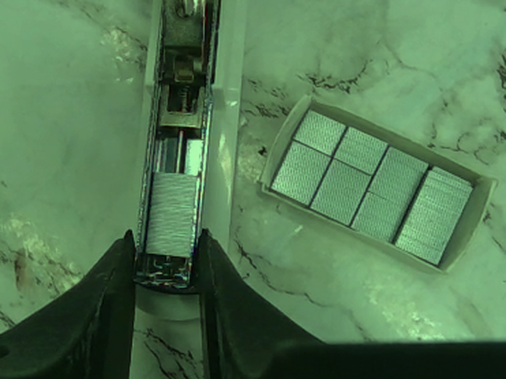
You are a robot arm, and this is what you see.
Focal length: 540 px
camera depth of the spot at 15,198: 16.5 cm
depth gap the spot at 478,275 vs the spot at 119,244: 2.5 cm
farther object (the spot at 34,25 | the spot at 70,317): The spot at 34,25
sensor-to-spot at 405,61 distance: 17.1 cm
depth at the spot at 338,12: 17.4 cm
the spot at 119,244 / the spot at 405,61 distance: 10.3 cm
